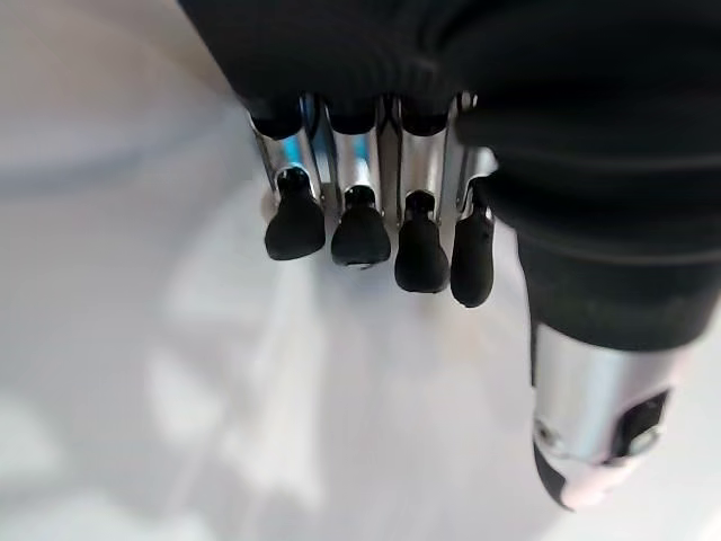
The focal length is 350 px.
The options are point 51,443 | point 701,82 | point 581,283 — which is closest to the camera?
point 701,82

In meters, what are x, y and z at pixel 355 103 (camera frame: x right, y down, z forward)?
(-0.004, -0.056, 0.105)

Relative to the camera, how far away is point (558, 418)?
7.6 cm

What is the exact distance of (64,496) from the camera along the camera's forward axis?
0.446 feet

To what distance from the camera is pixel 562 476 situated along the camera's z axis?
81 mm

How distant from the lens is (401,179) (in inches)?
5.07

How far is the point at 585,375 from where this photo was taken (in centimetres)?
6.8

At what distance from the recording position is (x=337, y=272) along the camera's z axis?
0.149 meters

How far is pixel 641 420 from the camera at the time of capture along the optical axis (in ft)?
0.229

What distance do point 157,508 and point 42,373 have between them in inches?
2.72

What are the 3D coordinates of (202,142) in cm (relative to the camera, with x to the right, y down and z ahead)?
(-6.0, -5.3, 12.7)

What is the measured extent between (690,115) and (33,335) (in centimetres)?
18.4

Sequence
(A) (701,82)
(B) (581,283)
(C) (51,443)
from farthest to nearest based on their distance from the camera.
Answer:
(C) (51,443)
(B) (581,283)
(A) (701,82)

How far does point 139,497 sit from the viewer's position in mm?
142

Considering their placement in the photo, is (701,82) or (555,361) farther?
(555,361)

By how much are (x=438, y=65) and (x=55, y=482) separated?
0.620ft

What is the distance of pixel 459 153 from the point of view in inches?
4.94

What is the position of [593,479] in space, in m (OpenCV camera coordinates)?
(0.050, 0.042, 0.078)

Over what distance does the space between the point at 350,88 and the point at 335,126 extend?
3.6cm

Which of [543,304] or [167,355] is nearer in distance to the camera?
[543,304]

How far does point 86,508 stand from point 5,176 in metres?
0.127
